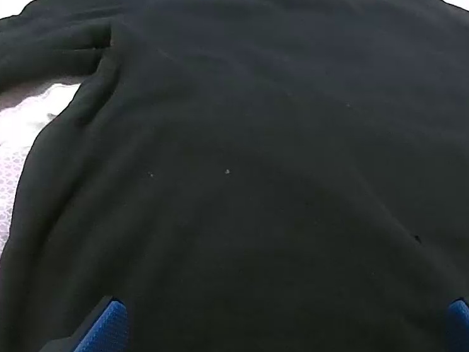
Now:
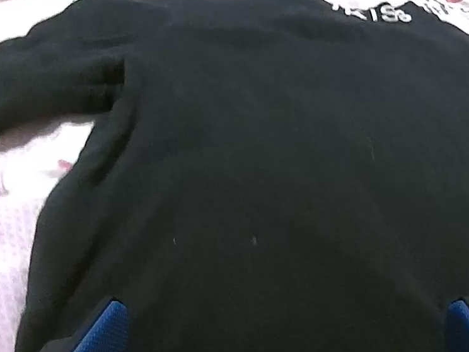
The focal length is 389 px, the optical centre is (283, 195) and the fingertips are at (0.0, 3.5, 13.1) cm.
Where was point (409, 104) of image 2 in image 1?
[387, 63]
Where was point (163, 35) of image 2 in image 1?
[149, 6]
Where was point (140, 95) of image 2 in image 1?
[125, 55]
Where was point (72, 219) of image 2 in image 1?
[57, 159]
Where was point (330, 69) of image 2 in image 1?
[308, 33]
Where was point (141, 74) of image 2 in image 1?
[127, 38]
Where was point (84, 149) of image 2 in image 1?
[71, 102]
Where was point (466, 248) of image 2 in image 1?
[445, 192]
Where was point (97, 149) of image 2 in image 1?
[82, 98]
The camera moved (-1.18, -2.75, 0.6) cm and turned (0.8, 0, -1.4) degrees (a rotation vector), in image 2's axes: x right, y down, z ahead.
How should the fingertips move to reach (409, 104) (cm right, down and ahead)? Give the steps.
Match in image 1: (387, 63)
Lens distortion: too large to triangulate
Depth by eye ≈ 26.2 cm
Right of the camera ≈ 9.0 cm
Down from the camera ≈ -6.5 cm
From the fingertips = (right, down, depth) − fingertips = (9.0, -6.5, 26.2) − (0.0, 3.5, 13.1) = (9.0, -10.0, 13.1) cm
Would the fingertips close on that exact spot? no
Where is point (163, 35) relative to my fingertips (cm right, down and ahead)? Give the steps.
Match in image 1: (149, 6)
Lens distortion: too large to triangulate
Depth by eye ≈ 25.4 cm
Right of the camera ≈ -8.7 cm
Down from the camera ≈ -11.5 cm
From the fingertips = (right, down, depth) − fingertips = (-8.7, -11.5, 25.4) − (0.0, 3.5, 13.1) = (-8.7, -15.0, 12.3) cm
Would the fingertips close on that exact spot? no
